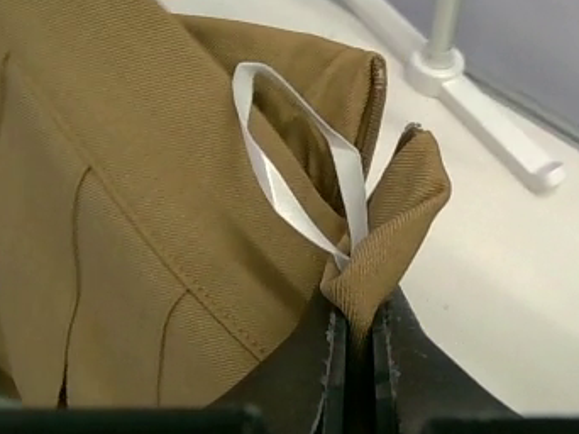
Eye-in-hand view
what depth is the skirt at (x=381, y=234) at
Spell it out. twelve centimetres
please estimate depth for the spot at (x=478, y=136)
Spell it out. sixty-four centimetres
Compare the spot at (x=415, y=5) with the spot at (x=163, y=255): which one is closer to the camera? the spot at (x=163, y=255)
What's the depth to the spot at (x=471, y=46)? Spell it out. seventy-five centimetres
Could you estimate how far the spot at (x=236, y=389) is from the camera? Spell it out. nine centimetres
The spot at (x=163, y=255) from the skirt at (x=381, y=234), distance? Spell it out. seven centimetres
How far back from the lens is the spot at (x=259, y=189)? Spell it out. fifteen centimetres
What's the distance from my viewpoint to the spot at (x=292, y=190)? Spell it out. fifteen centimetres
